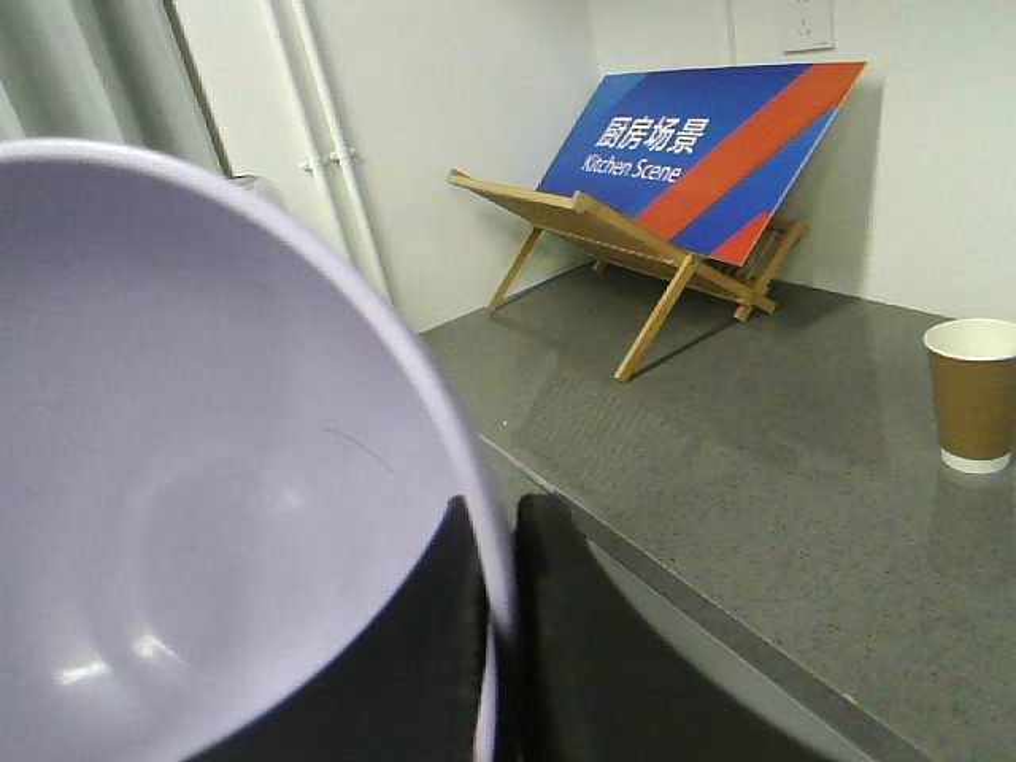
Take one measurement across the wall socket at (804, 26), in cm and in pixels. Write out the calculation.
True size ≈ 7.8 cm
Opposite edges: (781, 26), (834, 26)
Apparent size = 834 − 781 = 53 px
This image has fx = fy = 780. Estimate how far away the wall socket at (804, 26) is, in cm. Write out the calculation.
Distance = focal length × true size / apparent size = 780 × 7.8 / 53 = 114.8 cm
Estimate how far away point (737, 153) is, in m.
1.110
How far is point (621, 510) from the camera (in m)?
0.836
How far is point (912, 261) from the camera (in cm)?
110.4
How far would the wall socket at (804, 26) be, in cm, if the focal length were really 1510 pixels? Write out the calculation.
Distance = focal length × true size / apparent size = 1510 × 7.8 / 53 = 222.2 cm
